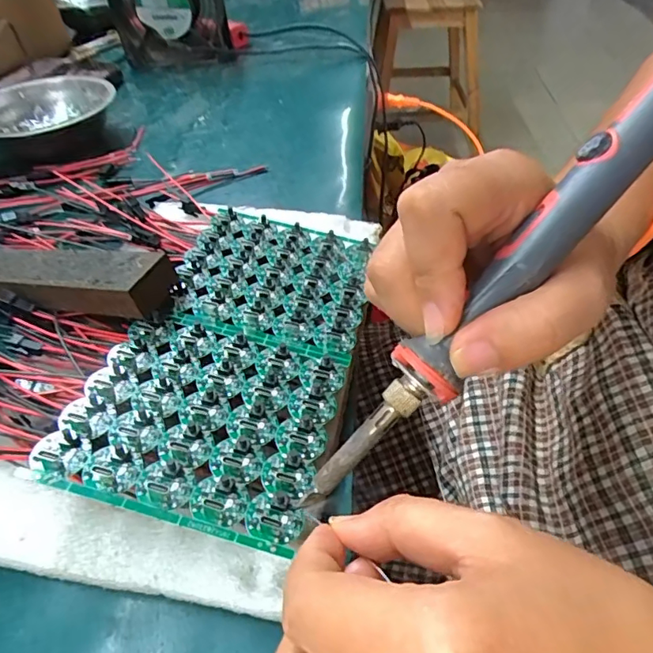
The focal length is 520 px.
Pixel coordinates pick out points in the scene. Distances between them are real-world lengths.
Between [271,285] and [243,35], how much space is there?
1.557 feet

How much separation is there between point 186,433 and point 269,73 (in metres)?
0.487

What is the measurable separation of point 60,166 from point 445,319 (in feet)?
1.322

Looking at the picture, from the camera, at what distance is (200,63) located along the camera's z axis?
1.970 ft

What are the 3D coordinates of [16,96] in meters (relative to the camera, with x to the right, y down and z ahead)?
(-0.290, -0.215, 0.482)

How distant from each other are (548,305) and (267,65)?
536 mm

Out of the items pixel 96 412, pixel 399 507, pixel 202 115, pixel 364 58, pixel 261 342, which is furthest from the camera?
pixel 364 58

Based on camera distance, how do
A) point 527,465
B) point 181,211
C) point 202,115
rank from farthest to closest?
point 202,115, point 181,211, point 527,465

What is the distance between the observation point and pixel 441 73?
1.927 m

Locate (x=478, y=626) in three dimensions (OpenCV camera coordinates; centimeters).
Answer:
(3.4, 6.7, 11.6)

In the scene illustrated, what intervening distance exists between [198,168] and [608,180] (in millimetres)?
340

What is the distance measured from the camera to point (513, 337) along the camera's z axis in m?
0.164

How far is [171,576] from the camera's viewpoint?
0.193 metres

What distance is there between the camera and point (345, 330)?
0.270 meters

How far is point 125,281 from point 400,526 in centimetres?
16.9

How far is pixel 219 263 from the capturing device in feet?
0.979

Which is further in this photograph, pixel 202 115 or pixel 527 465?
pixel 202 115

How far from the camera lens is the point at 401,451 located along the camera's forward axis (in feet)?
1.240

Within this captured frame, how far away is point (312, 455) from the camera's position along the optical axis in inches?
8.54

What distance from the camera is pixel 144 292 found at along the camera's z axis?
0.821 ft

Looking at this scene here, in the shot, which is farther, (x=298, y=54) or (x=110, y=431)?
(x=298, y=54)

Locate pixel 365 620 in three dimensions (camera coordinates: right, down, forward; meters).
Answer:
(0.009, 0.071, 0.124)

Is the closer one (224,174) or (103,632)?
(103,632)
